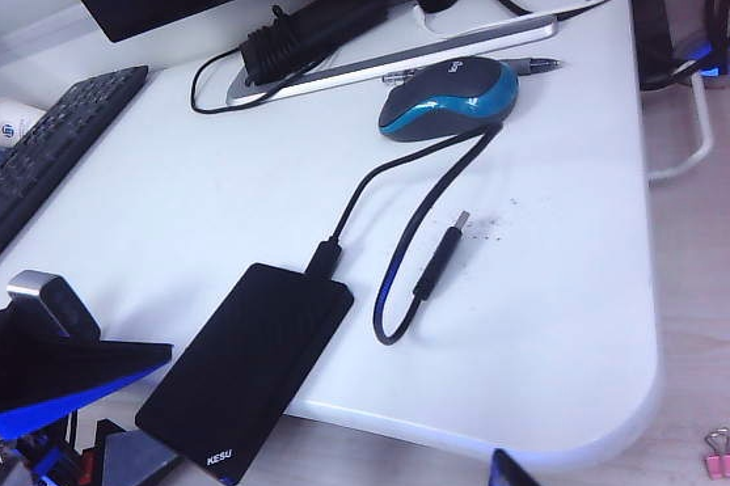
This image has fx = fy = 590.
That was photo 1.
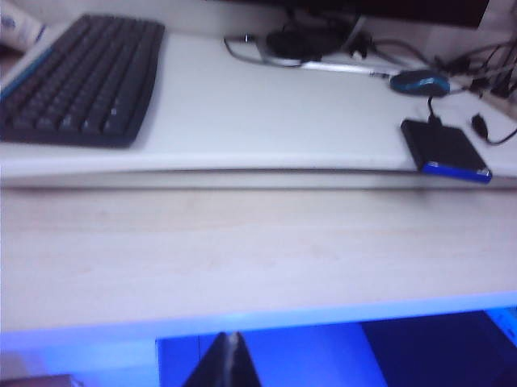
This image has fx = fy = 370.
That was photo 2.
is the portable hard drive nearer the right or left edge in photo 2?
right
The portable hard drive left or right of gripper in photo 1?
left
